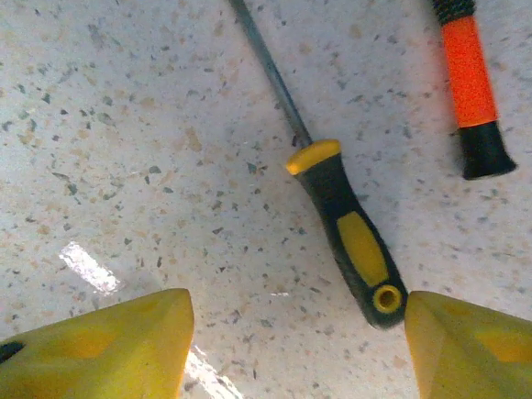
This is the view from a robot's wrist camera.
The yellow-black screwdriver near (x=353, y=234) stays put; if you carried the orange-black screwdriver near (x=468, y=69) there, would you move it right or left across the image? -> left
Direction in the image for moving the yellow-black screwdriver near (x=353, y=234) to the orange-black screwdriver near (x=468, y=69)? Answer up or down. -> up
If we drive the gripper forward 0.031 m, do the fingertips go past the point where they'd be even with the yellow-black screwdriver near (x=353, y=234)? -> yes
